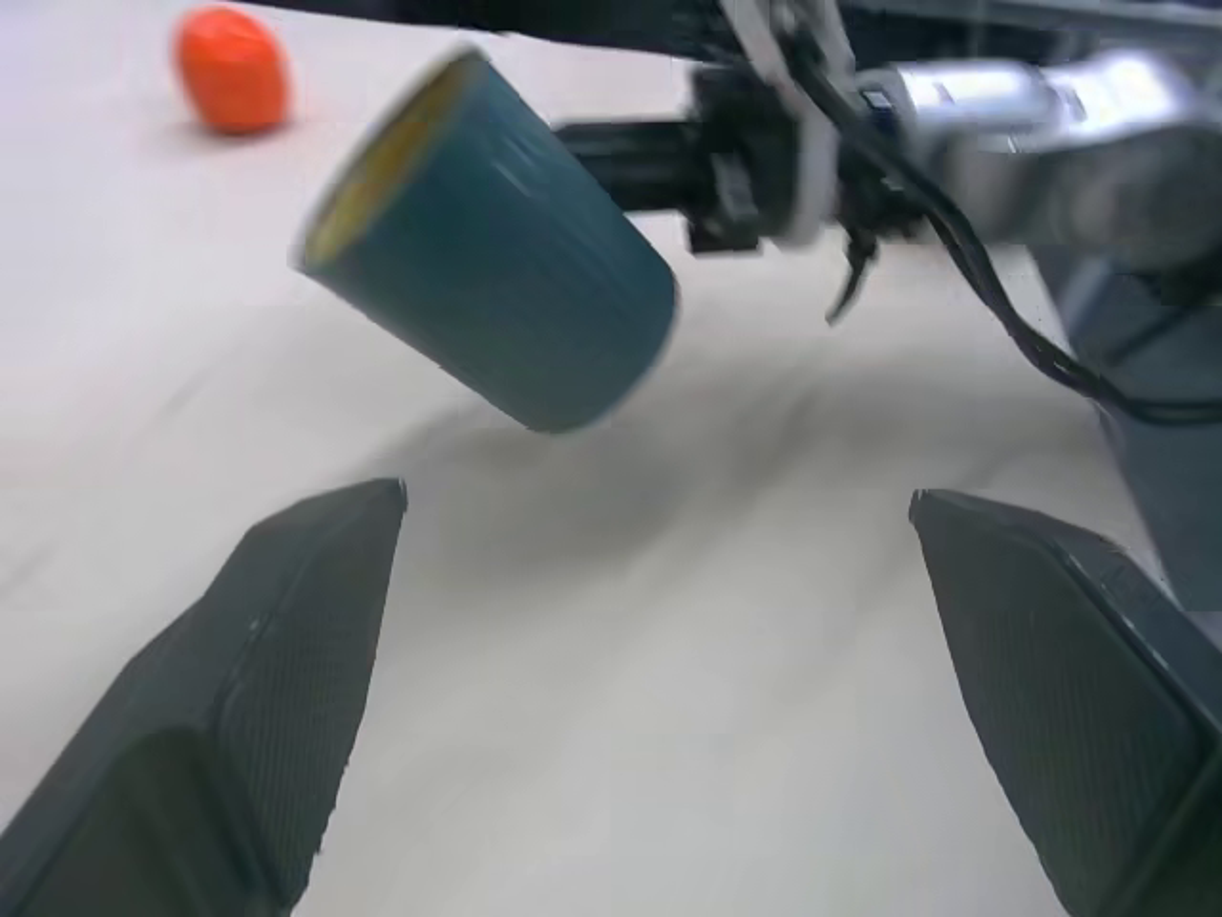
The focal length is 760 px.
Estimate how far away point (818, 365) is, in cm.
35.4
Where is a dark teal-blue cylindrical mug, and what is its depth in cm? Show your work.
Position in the image: (566, 297)
Edge pixels: (422, 352), (583, 168)
Size in the image = √((583 - 422)² + (352 - 168)²) = 244 px
True size ≈ 7.5 cm
Distance = focal length × true size / size in the image = 760 × 7.5 / 244 = 23.4 cm
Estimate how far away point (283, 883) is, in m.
0.07
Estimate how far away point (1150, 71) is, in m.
0.28
